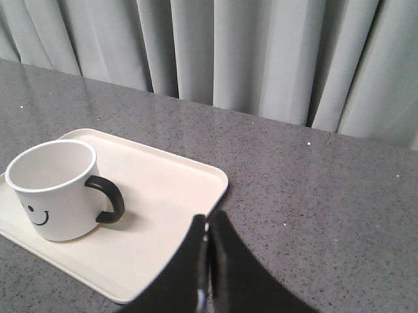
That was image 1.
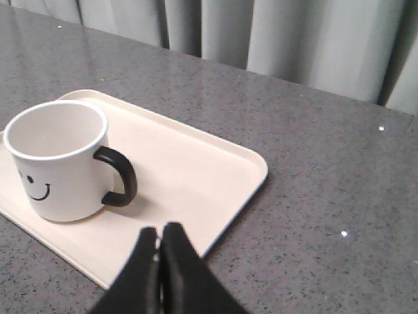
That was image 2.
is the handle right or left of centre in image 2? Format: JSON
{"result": "left"}
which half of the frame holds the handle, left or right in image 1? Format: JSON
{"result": "left"}
